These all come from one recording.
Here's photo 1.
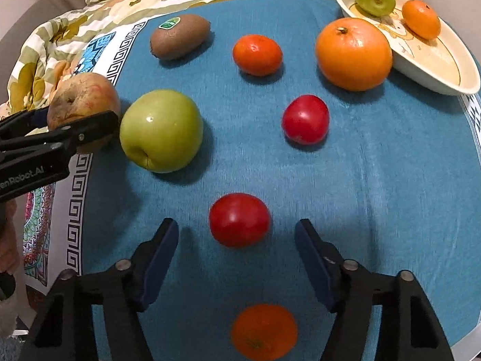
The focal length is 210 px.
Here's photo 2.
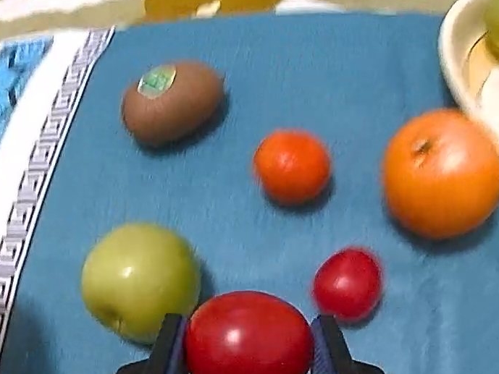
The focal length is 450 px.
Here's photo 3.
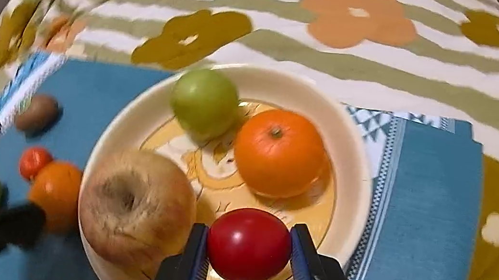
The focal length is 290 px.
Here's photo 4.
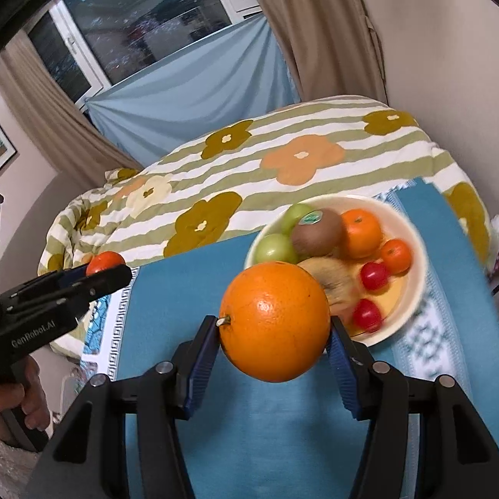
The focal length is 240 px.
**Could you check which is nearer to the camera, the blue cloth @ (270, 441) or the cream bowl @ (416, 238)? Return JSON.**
{"value": "blue cloth"}

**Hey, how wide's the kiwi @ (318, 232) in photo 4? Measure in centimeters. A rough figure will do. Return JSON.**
{"value_cm": 5}

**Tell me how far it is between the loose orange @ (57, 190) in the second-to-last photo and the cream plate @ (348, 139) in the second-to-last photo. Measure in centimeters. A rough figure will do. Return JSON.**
{"value_cm": 21}

